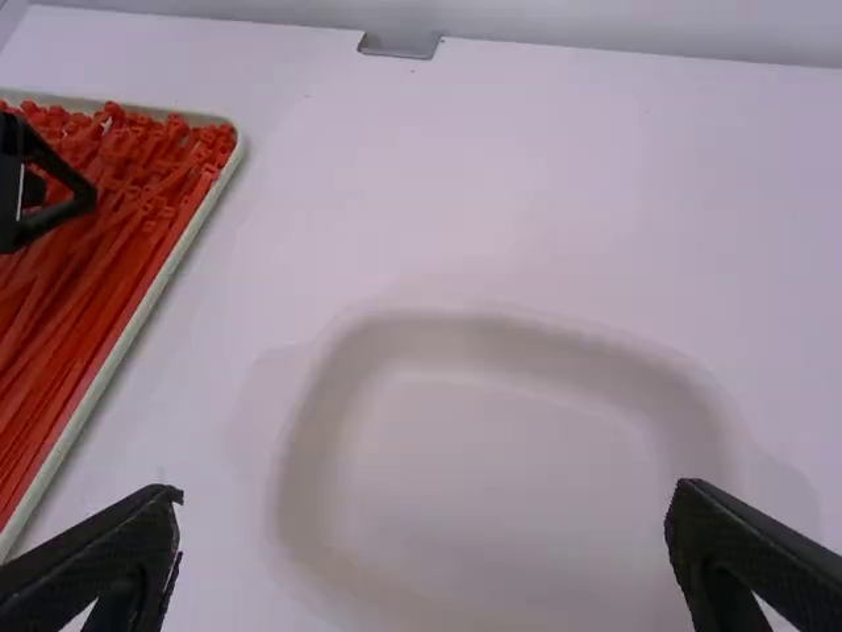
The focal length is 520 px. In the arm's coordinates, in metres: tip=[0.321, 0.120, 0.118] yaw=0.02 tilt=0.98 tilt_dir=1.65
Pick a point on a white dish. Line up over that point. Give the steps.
White dish: at (500, 447)
Going straight down, the gripper lands at: (458, 574)
Gap right in the image ≈ 0.023 m
Gap up in the image ≈ 0.056 m
Image right, in the arm's axes = (cos(yaw), sin(yaw)) = (cos(0.02), sin(0.02)) = (1.000, 0.020)
Image up, in the arm's axes = (-sin(yaw), cos(yaw)) = (-0.020, 1.000)
Move = gap right · image right + gap up · image up = 0.023 · (1.000, 0.020) + 0.056 · (-0.020, 1.000) = (0.022, 0.056) m
New position = tip + move = (0.321, 0.120) + (0.022, 0.056) = (0.343, 0.176) m
Distance to move = √(0.022² + 0.056²) = 0.060 m
Lined up before the move (within 0.02 m)? 0.060 ≥ 0.02, so no
